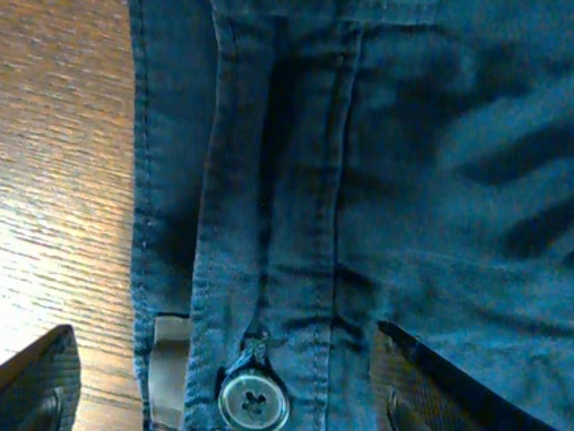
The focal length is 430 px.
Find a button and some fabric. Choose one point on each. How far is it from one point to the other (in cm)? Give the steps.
Button: at (254, 406), depth ≈ 11.6 cm
Fabric: at (391, 100), depth ≈ 9.7 cm
Difference in the image plane ≈ 8.5 cm
Depth difference = 11.6 - 9.7 = 1.9 cm
Total distance = √(difference in the image plane² + depth difference²) = √(8.5² + 1.9²) = 8.7 cm
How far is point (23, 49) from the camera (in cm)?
10.1
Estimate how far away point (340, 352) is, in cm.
11.4
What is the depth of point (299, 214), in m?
0.106
